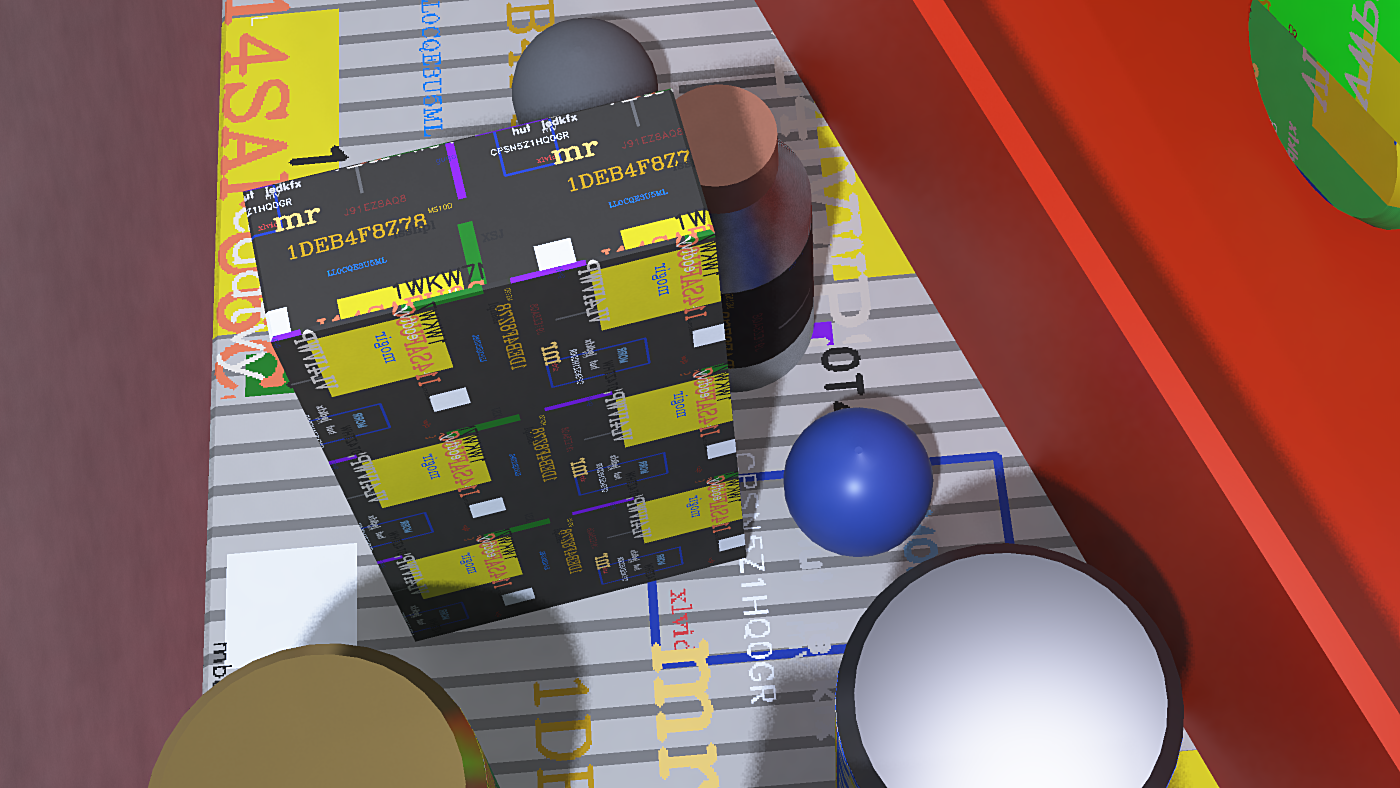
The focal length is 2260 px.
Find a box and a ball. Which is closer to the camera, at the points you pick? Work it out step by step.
Box: pixel (513, 359), depth ~ 48.6 cm
Ball: pixel (858, 482), depth ~ 58.3 cm
Depths: 48.6 < 58.3
Answer: box
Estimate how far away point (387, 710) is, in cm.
48.7
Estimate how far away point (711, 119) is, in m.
0.564
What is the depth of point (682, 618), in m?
0.610
